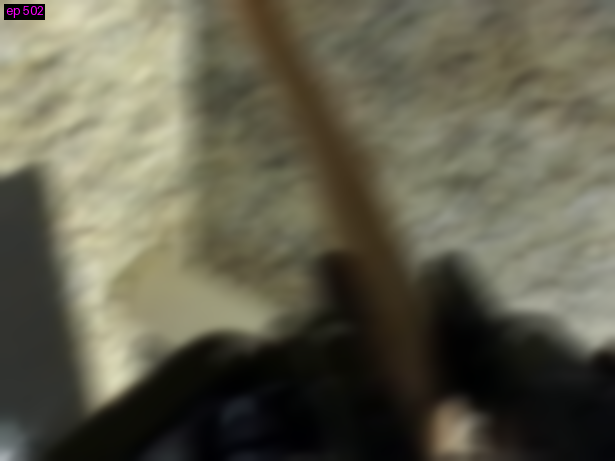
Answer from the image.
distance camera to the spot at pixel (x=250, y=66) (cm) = 41.9
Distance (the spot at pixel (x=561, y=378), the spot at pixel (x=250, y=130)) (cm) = 36.4
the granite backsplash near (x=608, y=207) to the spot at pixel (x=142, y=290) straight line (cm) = 30.5
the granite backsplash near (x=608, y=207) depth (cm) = 35.9
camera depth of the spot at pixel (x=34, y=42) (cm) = 31.7
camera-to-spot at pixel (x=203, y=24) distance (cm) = 41.7
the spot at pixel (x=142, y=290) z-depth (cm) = 49.7
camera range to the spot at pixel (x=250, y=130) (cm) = 45.4
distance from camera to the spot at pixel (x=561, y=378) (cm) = 10.9
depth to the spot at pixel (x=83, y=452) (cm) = 9.3
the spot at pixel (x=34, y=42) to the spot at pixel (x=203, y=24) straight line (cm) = 12.4
